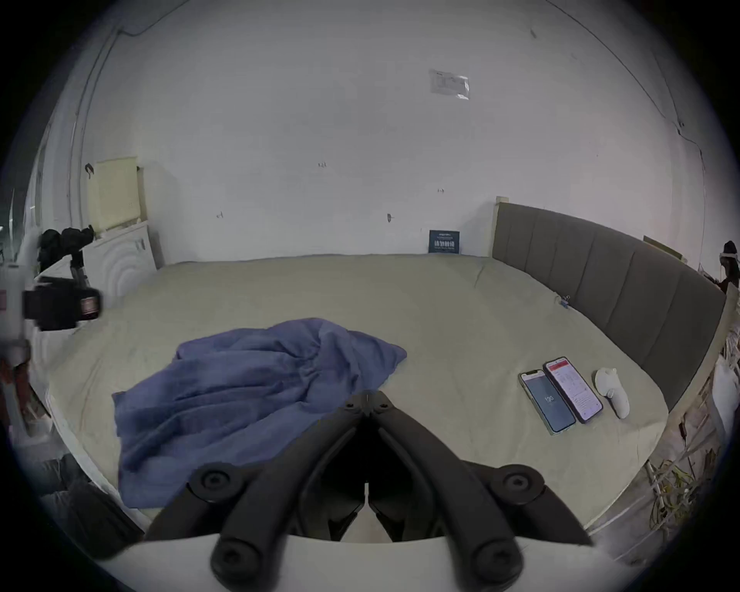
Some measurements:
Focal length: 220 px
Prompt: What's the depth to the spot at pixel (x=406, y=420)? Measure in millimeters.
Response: roughly 79 millimeters

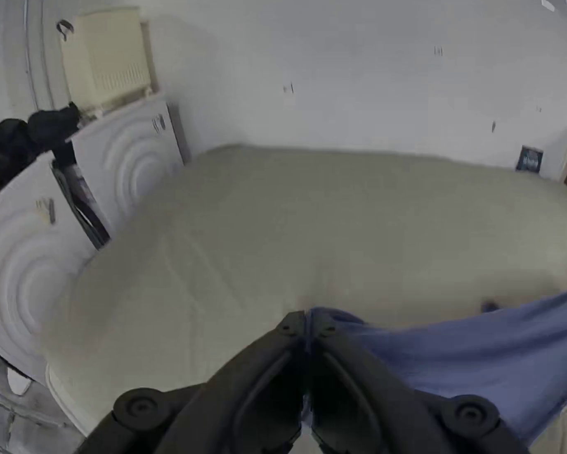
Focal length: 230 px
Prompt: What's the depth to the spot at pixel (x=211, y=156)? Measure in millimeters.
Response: roughly 1024 millimeters

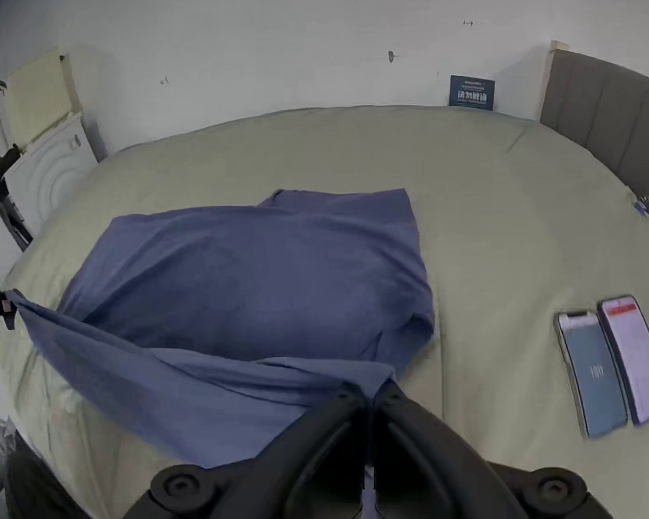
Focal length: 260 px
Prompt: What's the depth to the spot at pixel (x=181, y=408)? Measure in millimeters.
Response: roughly 177 millimeters

